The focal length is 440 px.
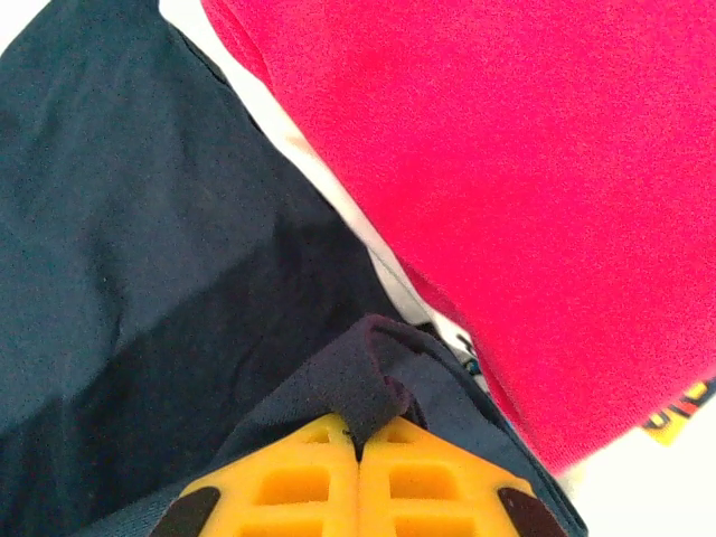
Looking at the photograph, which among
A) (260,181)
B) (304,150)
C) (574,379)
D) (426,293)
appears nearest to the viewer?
(574,379)

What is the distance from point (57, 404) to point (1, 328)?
0.054 metres

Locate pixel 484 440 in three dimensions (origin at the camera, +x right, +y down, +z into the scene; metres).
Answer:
(0.041, 0.054, 0.143)

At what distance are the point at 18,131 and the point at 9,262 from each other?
0.071 meters

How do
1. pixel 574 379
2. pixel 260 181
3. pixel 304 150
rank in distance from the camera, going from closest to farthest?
pixel 574 379 < pixel 304 150 < pixel 260 181

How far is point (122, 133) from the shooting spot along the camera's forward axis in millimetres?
219

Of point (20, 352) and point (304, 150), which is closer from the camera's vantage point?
point (304, 150)

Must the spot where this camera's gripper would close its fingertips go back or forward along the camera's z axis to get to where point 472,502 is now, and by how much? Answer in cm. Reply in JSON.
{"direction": "back", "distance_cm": 3.4}

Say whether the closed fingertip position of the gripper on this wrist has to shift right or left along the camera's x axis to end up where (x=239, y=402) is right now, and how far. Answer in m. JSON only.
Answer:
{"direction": "left", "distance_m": 0.052}

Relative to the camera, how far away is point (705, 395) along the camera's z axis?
0.348 feet

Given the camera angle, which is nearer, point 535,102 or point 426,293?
point 535,102

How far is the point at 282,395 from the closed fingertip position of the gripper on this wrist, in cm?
2.1

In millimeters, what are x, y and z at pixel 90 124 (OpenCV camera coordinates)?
(-138, -77, 224)

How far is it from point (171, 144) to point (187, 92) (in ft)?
0.087

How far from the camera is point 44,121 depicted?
9.13 inches

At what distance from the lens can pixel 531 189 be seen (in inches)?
3.79

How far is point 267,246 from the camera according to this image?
194 mm

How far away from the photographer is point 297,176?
0.193 metres

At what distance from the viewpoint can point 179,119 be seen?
21.1 centimetres

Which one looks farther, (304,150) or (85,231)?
(85,231)

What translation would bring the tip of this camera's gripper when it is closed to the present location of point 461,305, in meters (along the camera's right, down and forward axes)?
(0.024, -0.027, 0.012)

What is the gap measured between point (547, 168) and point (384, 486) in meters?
0.073

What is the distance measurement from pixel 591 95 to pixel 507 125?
0.018m

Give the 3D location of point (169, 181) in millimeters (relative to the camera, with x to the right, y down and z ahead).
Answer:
(-90, -44, 210)

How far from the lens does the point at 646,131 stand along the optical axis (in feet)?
0.302

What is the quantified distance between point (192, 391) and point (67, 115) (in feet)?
0.523

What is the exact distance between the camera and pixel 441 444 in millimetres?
76
